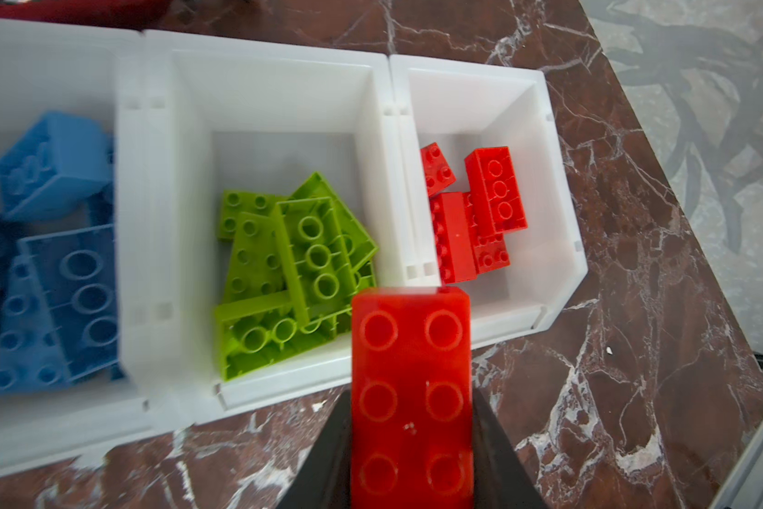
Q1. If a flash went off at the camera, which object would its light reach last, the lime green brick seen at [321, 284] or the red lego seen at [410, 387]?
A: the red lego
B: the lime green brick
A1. B

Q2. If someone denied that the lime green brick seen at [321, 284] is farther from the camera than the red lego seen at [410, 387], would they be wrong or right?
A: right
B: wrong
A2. B

